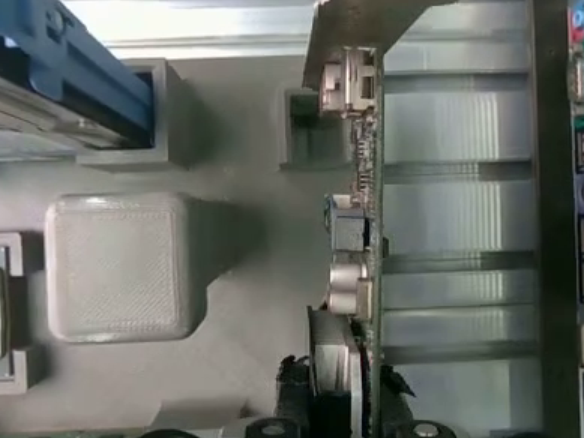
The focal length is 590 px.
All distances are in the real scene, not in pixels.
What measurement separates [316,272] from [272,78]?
8.6 cm

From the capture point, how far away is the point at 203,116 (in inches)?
9.98

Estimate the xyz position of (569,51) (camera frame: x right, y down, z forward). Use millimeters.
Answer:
(115, -69, 238)

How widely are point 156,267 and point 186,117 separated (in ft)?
0.466

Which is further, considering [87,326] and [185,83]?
[185,83]

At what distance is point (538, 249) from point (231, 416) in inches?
5.73

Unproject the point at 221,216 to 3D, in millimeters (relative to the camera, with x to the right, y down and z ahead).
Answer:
(-30, -1, 254)

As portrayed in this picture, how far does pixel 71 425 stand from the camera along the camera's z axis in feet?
0.836

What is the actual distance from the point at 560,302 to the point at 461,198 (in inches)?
2.35

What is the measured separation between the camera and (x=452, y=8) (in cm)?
25.7

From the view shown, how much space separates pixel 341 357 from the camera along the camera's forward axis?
0.446 feet

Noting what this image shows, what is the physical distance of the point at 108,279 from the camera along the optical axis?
11.4 centimetres

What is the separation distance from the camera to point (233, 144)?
9.99 inches

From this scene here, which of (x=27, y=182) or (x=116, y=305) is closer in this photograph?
(x=116, y=305)

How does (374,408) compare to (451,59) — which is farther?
(451,59)

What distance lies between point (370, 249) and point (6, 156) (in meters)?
0.166

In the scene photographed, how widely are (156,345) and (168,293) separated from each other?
0.495 feet

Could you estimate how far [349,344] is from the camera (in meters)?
0.137

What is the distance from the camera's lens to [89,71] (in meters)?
0.154

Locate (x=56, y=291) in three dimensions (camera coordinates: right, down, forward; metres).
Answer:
(-0.045, 0.014, 0.115)

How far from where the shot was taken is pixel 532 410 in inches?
10.26
